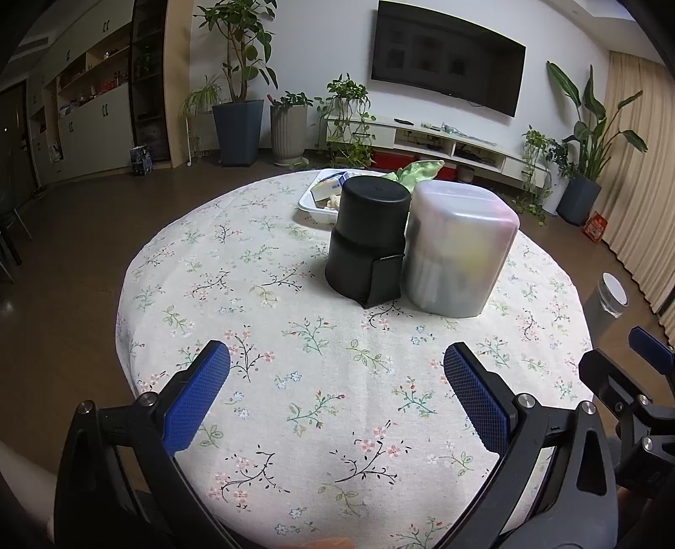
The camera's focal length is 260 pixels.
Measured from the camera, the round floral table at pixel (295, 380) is 0.20 m away.
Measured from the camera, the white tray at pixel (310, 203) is 0.39 m away.
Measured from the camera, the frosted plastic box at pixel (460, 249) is 0.22 m away.
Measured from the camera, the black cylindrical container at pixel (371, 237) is 0.24 m away.
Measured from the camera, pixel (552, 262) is 0.37 m away.
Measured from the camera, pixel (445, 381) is 0.21 m away.
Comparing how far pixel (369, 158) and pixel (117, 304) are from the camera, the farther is pixel (369, 158).
